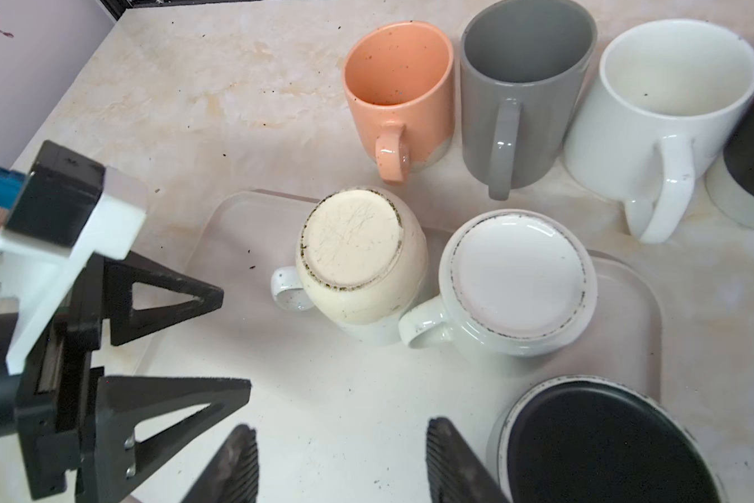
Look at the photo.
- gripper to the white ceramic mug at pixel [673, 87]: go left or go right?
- The white ceramic mug at pixel [673, 87] is positioned to the gripper's right.
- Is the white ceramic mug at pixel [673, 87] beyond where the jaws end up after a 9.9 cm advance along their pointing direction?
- yes
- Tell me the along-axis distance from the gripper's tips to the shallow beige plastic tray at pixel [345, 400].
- In the gripper's forward direction, the gap from the tips to the shallow beige plastic tray at pixel [345, 400] measures 5.4 in.
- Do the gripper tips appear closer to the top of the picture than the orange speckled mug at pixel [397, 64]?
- No.
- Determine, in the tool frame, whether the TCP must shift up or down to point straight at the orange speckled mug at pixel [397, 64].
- In the tool frame, pointing straight at the orange speckled mug at pixel [397, 64] requires the gripper to move up.
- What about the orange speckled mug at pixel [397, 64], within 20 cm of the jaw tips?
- no
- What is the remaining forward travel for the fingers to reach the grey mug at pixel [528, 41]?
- Only counting the approach direction, the grey mug at pixel [528, 41] is forward of the fingertip plane by 9.5 in.
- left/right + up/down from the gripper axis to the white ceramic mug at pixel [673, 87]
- The alignment correction needed for the white ceramic mug at pixel [673, 87] in the end effector's frame is 9.5 in to the right and 2.0 in up.
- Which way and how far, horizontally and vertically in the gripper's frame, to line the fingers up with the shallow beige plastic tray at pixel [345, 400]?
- The alignment correction needed for the shallow beige plastic tray at pixel [345, 400] in the gripper's frame is 0.3 in to the right and 5.9 in down.
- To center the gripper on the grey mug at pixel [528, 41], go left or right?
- With respect to the fingers, the grey mug at pixel [528, 41] is located on the right.
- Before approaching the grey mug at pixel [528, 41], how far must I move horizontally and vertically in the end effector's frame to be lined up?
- Aligning the claw with the grey mug at pixel [528, 41] in the end effector's frame takes 5.6 in to the right and 3.0 in up.
